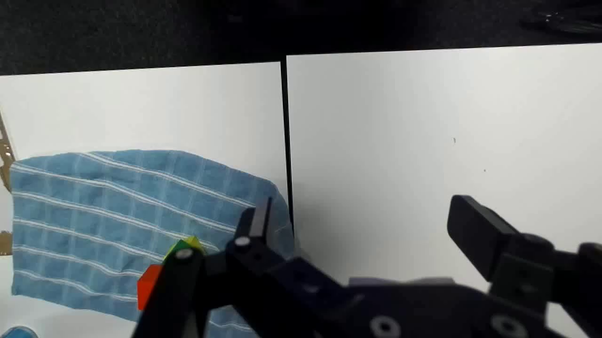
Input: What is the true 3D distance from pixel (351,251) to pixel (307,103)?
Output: about 29.6 cm
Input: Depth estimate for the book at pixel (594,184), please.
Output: This photo doesn't show any book.
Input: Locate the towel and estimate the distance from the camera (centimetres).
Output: (94,216), 60.0 cm
